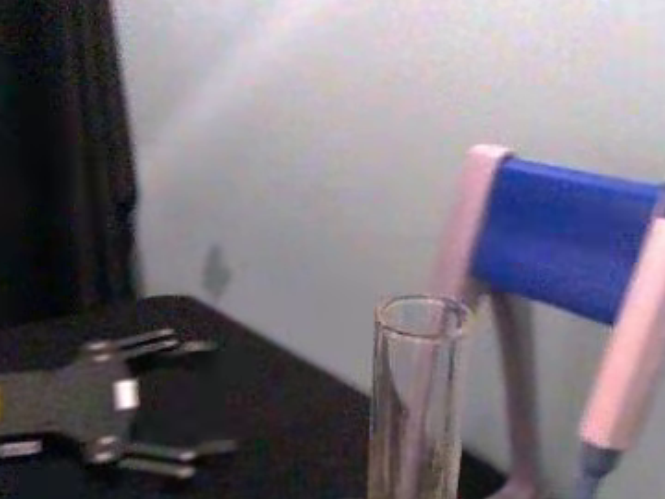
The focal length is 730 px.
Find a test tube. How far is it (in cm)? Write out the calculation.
Pixel: (403, 348)
Edges: (367, 479), (454, 486)
Apparent size = √((454 − 367)² + (486 − 479)²) = 87 px
True size ≈ 1.5 cm
Depth = focal length × true size / apparent size = 730 × 1.5 / 87 = 12.6 cm
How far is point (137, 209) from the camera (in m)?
1.006
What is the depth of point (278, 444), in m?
0.614
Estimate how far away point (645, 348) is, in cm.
30.3
